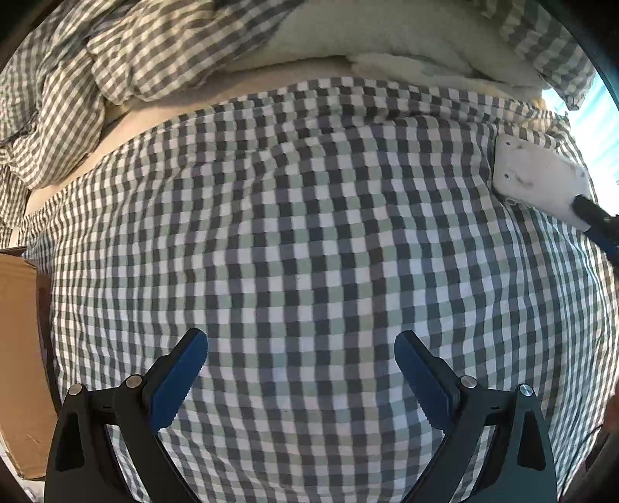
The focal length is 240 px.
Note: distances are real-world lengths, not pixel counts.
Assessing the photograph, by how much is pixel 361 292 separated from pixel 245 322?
74 mm

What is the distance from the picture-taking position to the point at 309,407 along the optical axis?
0.409 ft

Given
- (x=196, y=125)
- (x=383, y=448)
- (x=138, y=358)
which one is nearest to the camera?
(x=383, y=448)

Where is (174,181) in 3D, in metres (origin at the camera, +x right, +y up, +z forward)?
(-0.111, 0.060, 0.171)

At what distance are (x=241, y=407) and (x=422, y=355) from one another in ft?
0.389

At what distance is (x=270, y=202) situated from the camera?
155mm

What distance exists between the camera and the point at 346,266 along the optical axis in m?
0.143

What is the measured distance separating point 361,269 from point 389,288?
0.021 meters

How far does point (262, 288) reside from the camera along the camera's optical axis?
14.6 cm

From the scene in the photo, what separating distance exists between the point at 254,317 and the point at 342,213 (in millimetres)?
85

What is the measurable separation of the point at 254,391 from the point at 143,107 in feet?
1.183

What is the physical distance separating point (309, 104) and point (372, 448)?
0.256 metres

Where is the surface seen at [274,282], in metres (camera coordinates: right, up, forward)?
(-0.022, -0.019, 0.146)

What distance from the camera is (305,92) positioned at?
0.170 meters

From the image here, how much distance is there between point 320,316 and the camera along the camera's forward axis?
139mm

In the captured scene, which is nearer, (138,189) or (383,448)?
(383,448)

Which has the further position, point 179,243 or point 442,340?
point 179,243

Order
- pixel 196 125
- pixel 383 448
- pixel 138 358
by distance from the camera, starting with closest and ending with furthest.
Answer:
pixel 383 448, pixel 138 358, pixel 196 125

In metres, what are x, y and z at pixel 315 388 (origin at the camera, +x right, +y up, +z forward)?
(0.004, -0.083, 0.127)

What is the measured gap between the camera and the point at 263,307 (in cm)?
14.3

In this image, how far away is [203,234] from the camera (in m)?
0.159

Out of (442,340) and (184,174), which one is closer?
(442,340)

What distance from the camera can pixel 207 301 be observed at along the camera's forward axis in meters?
0.148
